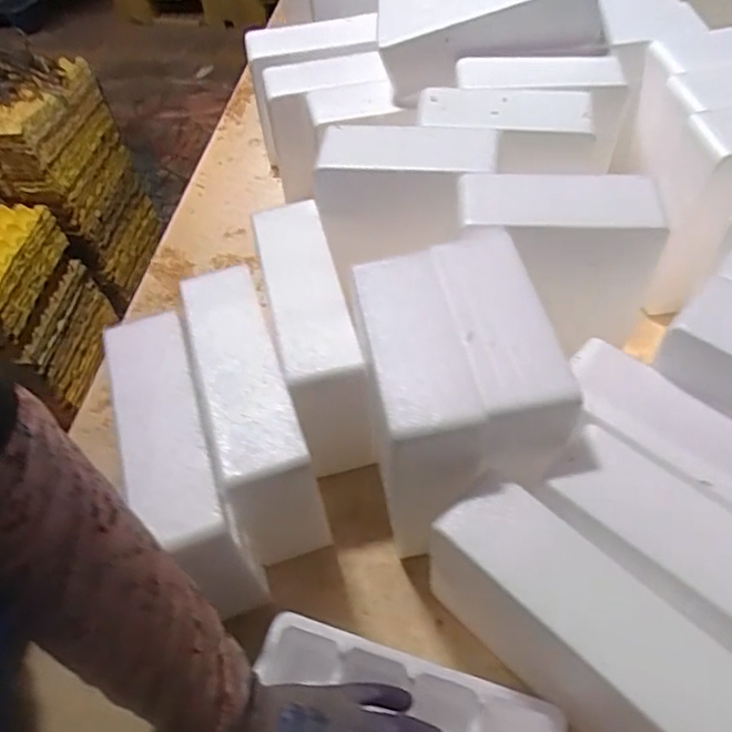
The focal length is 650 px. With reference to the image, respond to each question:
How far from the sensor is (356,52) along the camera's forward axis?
0.89 m

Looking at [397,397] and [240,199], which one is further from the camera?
[240,199]

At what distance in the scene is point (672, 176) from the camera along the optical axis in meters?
0.66

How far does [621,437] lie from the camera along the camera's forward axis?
0.52m

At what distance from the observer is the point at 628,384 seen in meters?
0.54

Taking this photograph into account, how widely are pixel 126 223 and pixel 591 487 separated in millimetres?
1721

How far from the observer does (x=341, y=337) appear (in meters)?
0.60

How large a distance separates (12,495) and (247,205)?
0.79 m

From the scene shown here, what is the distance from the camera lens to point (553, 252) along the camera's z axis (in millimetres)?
608

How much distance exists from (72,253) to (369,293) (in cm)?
139.4

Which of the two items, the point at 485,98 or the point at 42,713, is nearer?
the point at 42,713

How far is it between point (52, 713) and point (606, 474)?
53.6 cm

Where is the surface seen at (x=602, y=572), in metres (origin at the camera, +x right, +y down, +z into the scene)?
(0.163, 0.143, 0.451)

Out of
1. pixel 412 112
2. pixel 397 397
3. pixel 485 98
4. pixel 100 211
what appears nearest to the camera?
pixel 397 397

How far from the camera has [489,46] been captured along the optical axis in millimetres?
759

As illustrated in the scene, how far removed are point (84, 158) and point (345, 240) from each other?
4.107 ft

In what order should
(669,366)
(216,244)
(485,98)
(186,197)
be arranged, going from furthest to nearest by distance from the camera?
1. (186,197)
2. (216,244)
3. (485,98)
4. (669,366)

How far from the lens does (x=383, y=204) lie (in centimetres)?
69.4

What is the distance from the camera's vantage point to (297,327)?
608 mm

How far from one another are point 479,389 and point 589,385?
0.12 metres

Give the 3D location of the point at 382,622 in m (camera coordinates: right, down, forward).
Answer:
(0.015, 0.242, 0.616)

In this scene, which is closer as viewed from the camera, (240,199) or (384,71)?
(384,71)

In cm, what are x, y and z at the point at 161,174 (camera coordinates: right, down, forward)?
(-80.3, -75.1, 256.6)
